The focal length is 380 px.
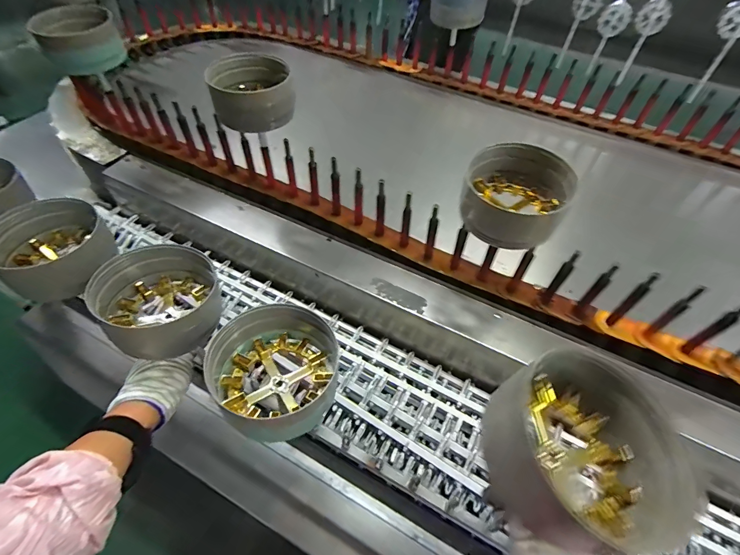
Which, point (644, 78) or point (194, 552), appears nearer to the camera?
point (644, 78)

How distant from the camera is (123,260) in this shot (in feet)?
1.549

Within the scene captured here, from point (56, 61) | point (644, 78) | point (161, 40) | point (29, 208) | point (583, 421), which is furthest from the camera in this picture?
point (161, 40)

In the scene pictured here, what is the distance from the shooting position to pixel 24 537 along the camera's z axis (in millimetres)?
286

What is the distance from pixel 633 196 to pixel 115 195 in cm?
134.9

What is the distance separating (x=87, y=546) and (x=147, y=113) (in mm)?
823

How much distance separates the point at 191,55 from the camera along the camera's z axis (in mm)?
1141

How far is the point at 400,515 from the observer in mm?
611

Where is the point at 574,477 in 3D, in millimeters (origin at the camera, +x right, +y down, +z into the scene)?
(172, 168, 315)

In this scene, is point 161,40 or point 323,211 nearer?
point 323,211

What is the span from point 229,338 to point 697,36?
235.3 cm

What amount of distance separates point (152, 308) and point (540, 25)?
224.8 cm

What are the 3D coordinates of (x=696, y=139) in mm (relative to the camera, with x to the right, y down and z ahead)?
(788, -334, 907)

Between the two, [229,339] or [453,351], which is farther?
[453,351]

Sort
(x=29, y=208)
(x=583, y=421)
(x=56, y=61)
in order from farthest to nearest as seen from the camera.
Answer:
1. (x=56, y=61)
2. (x=29, y=208)
3. (x=583, y=421)

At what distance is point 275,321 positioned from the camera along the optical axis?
0.462 meters

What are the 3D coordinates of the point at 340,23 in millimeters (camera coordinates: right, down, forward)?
(-92, -779, 1154)

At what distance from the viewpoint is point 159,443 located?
68.2 centimetres

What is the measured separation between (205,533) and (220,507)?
0.071 metres

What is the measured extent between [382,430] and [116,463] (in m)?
0.368

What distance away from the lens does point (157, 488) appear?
1.064 m

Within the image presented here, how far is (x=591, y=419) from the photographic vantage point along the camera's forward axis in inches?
13.31

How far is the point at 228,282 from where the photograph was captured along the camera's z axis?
775 mm
